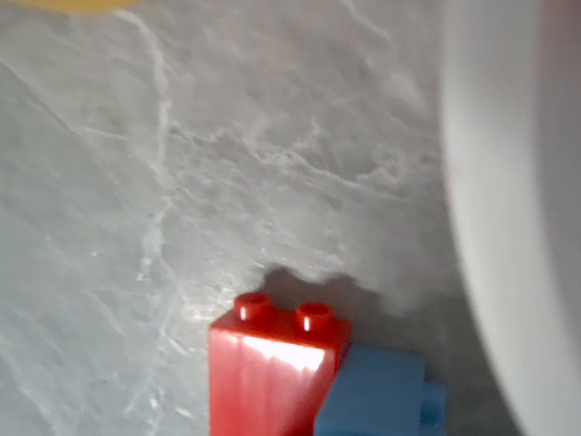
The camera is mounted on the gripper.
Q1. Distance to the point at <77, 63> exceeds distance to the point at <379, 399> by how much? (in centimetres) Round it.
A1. ~4 cm

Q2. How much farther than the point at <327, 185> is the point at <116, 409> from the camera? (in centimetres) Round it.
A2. ~3 cm

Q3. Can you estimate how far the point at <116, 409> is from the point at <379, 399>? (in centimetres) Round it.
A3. ~9 cm

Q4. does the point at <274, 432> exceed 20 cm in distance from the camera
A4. no

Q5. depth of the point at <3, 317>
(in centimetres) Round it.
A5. ~14 cm

